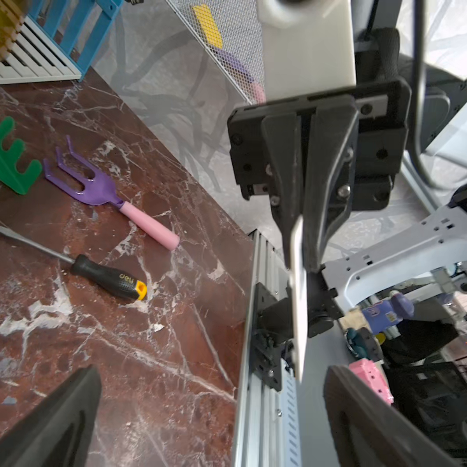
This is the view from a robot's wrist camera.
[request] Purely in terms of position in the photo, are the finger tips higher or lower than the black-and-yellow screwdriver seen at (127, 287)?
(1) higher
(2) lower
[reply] 2
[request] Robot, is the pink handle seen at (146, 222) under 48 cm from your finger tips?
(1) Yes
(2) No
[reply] 1
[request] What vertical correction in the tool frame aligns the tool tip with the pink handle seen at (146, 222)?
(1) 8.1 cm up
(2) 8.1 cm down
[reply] 2
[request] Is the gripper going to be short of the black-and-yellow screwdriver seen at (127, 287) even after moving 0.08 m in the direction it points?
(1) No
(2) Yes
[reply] 2
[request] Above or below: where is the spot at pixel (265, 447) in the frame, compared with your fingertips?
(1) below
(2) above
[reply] 1
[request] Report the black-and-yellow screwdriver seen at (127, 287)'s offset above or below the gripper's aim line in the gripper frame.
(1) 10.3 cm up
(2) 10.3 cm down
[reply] 2
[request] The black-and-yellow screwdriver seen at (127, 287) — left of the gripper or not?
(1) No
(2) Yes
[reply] 2
